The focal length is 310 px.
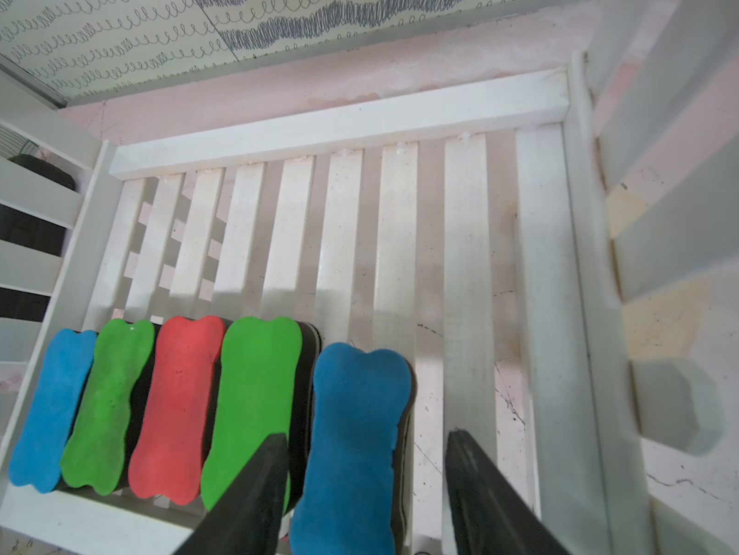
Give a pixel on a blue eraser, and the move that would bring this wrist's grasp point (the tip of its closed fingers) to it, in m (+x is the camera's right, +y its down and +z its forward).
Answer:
[357,385], offset (-0.003, -0.012, 0.020)

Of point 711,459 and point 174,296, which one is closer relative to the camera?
point 174,296

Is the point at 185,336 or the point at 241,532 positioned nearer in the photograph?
the point at 241,532

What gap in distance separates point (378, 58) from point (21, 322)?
377mm

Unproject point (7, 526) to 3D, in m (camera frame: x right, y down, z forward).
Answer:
(-0.181, 0.116, 0.153)

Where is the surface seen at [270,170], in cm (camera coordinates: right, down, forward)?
(-6.0, -6.0, 18.4)

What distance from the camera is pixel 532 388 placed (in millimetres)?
119

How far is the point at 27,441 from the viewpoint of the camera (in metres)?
0.153

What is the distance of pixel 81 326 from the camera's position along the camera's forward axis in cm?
18.8

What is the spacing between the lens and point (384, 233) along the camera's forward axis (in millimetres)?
149

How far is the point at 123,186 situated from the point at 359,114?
177 millimetres

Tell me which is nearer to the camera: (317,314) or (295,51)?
(317,314)

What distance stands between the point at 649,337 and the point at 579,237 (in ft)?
0.528

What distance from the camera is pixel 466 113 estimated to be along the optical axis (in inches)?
5.71

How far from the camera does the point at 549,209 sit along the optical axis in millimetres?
133

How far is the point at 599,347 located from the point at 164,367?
0.177 metres

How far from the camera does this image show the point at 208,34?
16.15 inches

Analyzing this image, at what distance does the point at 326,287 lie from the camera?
5.95 inches
